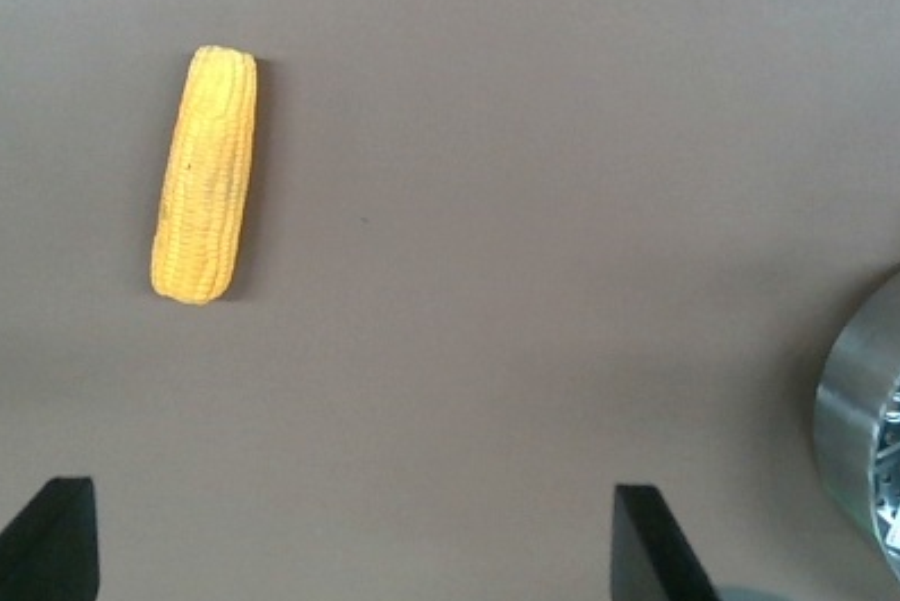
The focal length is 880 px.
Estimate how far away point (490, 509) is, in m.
0.59
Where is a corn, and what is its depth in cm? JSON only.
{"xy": [205, 182], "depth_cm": 50.9}
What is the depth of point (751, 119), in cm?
54.9
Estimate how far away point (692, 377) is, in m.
0.57
